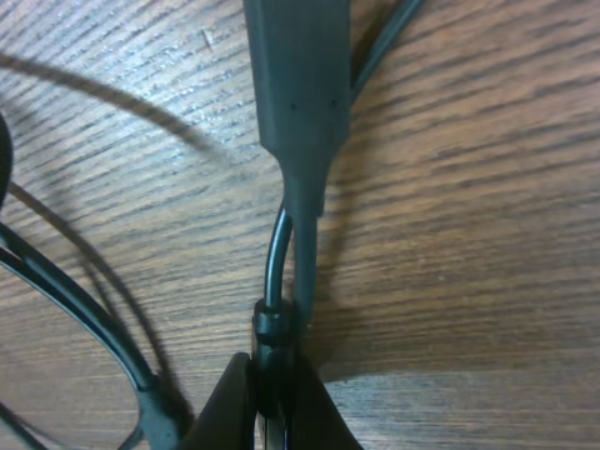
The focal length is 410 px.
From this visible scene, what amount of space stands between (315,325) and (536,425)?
0.049 metres

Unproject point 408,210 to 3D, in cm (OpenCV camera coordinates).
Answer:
(2.0, -0.3, 7.6)

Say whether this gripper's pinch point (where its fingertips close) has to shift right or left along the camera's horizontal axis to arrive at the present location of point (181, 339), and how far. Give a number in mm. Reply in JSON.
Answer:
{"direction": "left", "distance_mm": 26}

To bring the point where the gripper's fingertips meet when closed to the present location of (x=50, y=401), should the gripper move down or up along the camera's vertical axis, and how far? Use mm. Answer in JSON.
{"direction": "down", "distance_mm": 31}

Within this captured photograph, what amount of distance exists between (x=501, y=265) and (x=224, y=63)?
0.204 feet

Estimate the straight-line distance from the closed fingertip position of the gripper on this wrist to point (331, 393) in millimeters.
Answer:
16

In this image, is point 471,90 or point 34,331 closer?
point 471,90

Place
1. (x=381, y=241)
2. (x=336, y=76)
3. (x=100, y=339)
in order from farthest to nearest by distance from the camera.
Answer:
(x=100, y=339) > (x=381, y=241) > (x=336, y=76)

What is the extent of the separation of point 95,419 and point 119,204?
90 millimetres

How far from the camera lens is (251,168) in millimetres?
81

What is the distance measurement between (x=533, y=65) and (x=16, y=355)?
17.0cm

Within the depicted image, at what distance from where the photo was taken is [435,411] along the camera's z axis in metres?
0.092

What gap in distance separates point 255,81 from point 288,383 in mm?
60

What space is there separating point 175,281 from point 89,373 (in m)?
0.058

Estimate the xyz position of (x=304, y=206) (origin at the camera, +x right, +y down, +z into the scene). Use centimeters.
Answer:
(0.1, -0.3, 6.8)

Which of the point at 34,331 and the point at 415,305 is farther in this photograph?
the point at 34,331

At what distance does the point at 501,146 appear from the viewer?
67mm

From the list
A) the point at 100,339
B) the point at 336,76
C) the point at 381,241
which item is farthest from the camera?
the point at 100,339

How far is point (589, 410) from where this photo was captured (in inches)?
3.20

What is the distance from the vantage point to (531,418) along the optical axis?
0.086 metres

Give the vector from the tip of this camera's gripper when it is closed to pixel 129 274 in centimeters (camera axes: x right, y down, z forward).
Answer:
(-3.8, -2.2, 0.9)

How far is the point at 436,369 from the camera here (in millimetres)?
88

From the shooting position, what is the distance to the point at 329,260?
0.278 feet

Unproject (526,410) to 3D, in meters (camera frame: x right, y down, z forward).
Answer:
(0.046, 0.038, 0.086)

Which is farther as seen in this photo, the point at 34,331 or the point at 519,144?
the point at 34,331

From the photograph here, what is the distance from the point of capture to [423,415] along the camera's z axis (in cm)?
9.4

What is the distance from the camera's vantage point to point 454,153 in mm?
69
